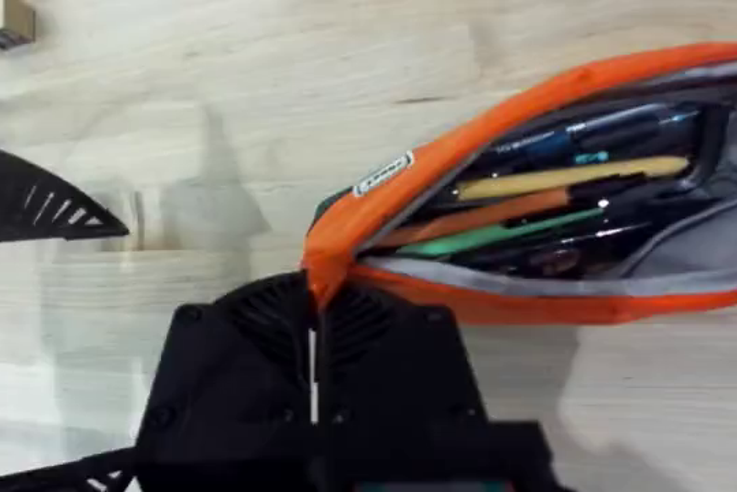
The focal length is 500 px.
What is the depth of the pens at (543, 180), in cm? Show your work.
Real span ~ 11.1 cm
Edges: (454, 193), (684, 162)
Span in the image = sqrt((684 - 454)**2 + (193 - 162)**2) = 232 px
Distance from the camera = focal length * real span / span in the image = 500 * 11.1 / 232 = 23.9 cm
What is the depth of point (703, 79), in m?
0.22
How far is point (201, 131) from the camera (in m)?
0.37
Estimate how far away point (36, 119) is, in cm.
42.3
